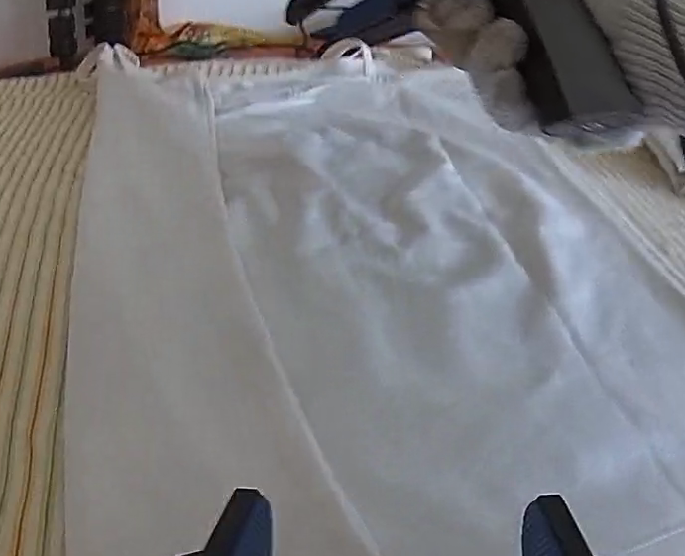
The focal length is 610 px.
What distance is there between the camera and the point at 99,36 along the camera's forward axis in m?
0.49

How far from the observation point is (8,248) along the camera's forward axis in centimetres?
27.2

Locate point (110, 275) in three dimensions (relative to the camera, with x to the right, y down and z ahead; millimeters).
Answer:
(-101, -3, 253)

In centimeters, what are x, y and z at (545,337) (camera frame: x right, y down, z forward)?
(8.6, 2.4, 24.8)

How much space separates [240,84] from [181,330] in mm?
275

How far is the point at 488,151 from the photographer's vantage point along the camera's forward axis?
375 millimetres

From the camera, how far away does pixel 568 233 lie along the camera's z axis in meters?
0.32

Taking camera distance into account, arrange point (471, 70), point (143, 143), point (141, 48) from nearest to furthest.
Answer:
point (471, 70)
point (143, 143)
point (141, 48)

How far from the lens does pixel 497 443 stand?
202mm

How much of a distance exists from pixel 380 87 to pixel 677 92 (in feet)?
0.87

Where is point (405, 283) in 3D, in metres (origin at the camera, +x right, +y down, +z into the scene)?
(0.028, 0.002, 0.265)

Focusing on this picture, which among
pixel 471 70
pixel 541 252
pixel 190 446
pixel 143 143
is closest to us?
pixel 190 446

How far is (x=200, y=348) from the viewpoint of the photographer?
22.4cm

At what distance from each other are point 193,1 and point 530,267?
1.436 feet

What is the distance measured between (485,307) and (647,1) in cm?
14.7

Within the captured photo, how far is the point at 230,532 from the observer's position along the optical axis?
0.10 metres

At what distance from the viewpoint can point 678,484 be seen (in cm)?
19.1

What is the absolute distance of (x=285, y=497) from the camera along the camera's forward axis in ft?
0.58

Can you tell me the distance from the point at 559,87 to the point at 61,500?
229mm

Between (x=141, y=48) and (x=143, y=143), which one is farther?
(x=141, y=48)

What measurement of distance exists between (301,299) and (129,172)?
0.467 feet

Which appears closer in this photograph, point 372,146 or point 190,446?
point 190,446

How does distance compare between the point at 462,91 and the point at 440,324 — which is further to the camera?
the point at 462,91
